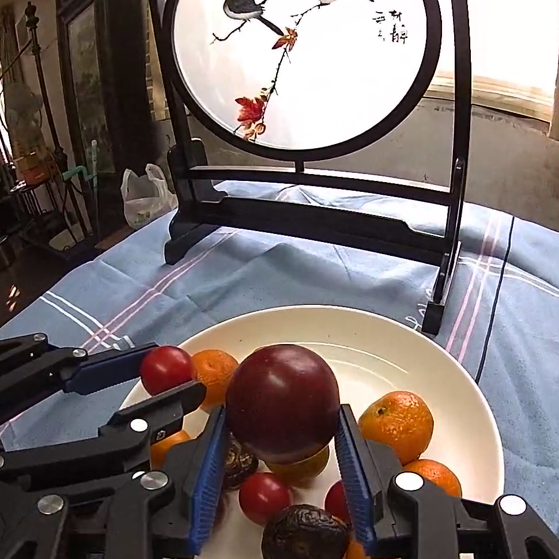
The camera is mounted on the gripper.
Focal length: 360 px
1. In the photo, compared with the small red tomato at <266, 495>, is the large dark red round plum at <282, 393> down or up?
Up.
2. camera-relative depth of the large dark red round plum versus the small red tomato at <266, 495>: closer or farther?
Closer.
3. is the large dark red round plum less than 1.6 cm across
No.
